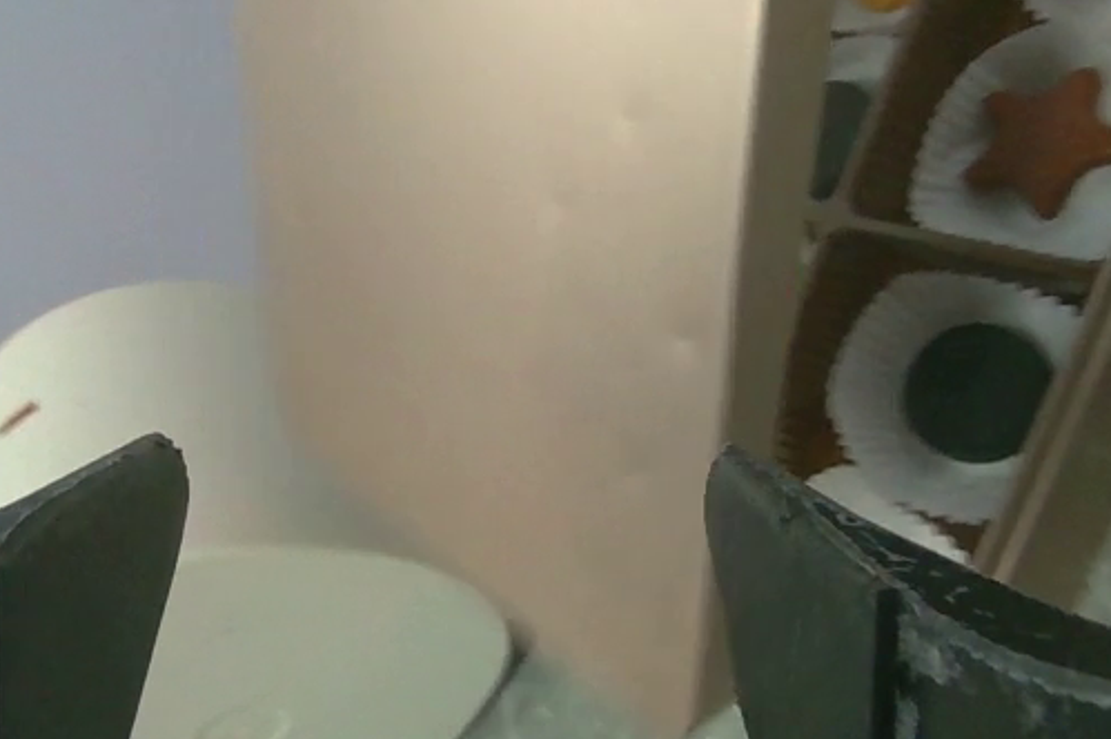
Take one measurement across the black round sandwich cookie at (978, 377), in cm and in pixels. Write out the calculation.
Actual size ≈ 4.5 cm
Edge pixels: (945, 455), (1000, 327)
Apparent size = √((1000 - 945)² + (455 - 327)²) = 139 px
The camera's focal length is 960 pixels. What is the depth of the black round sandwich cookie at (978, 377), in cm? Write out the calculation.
Depth = focal length · actual size / apparent size = 960 · 4.5 / 139 = 31.1 cm
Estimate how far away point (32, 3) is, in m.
0.573
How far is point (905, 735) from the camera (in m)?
0.080
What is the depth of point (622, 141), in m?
0.190
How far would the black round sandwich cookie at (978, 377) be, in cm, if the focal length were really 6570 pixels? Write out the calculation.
Depth = focal length · actual size / apparent size = 6570 · 4.5 / 139 = 212.7 cm
